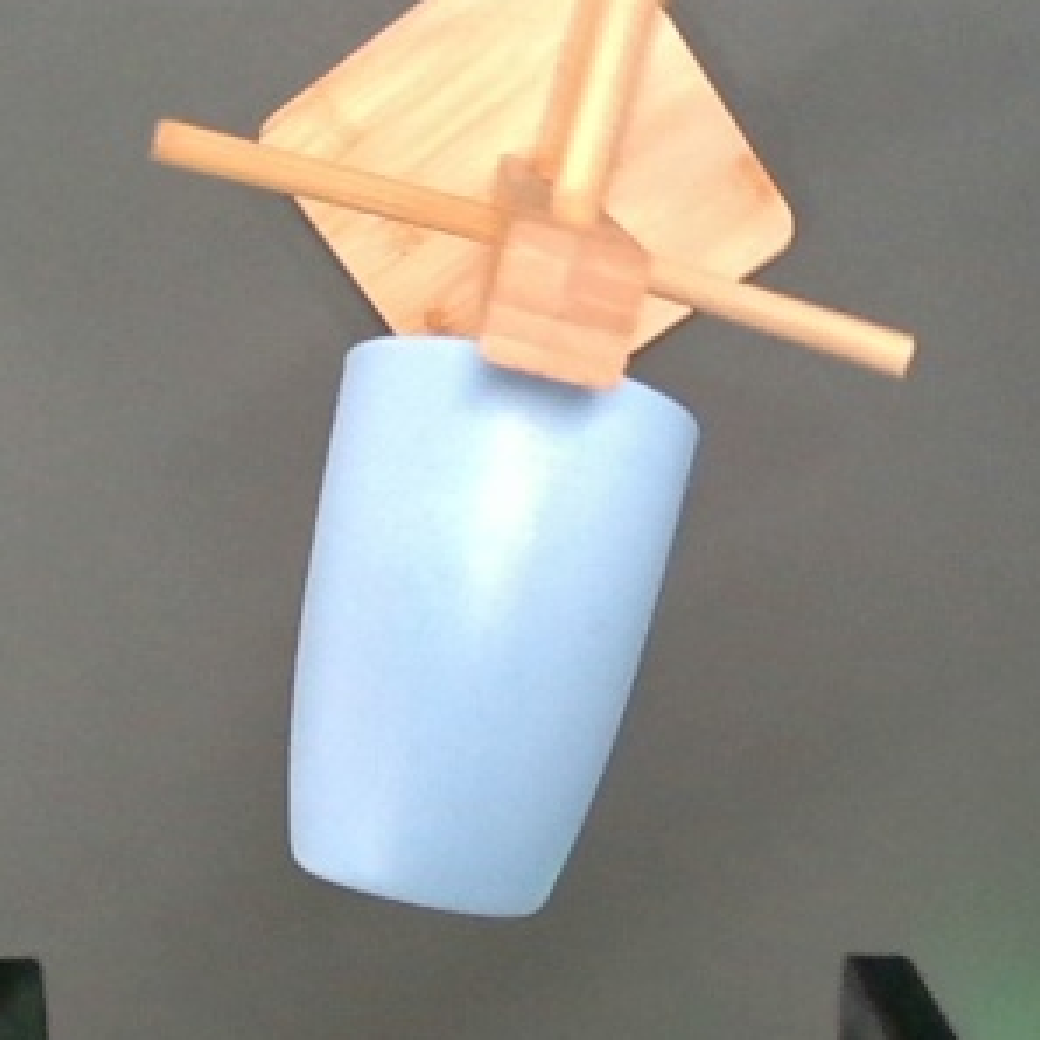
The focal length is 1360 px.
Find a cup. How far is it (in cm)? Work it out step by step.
Pixel: (502, 505)
Edges: (306, 592), (634, 665)
Size in the image = sqrt((634 - 306)^2 + (665 - 592)^2) = 336 px
Real size ≈ 6.8 cm
Distance = focal length * real size / size in the image = 1360 * 6.8 / 336 = 27.5 cm
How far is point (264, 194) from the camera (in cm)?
55.9
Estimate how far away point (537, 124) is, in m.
0.545
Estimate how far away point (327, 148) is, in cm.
54.6
